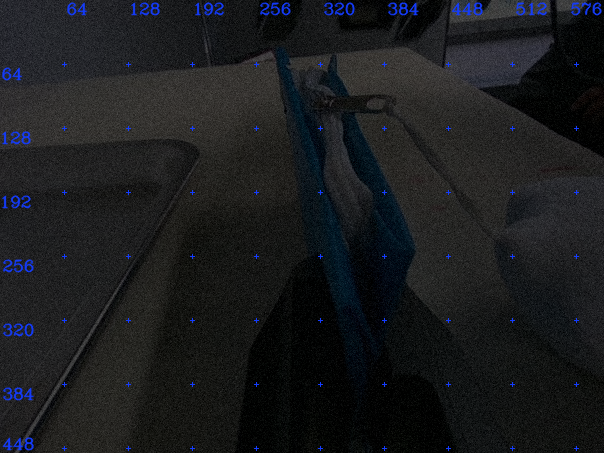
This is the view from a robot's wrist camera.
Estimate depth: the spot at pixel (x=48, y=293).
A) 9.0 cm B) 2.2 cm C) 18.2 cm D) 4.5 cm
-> C
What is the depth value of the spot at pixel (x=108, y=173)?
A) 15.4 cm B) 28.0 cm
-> B
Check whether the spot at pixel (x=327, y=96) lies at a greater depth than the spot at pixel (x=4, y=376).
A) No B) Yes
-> A
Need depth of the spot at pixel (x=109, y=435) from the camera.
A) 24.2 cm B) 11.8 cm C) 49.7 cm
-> B
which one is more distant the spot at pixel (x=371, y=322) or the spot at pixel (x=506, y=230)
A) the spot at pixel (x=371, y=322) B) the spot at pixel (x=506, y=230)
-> B
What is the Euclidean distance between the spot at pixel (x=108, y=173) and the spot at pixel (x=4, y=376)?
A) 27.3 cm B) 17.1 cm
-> B
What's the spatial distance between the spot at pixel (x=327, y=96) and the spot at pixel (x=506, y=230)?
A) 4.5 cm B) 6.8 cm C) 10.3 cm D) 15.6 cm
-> B
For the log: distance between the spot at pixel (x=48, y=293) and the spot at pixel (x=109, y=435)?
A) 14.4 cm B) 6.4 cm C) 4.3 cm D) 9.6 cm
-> D
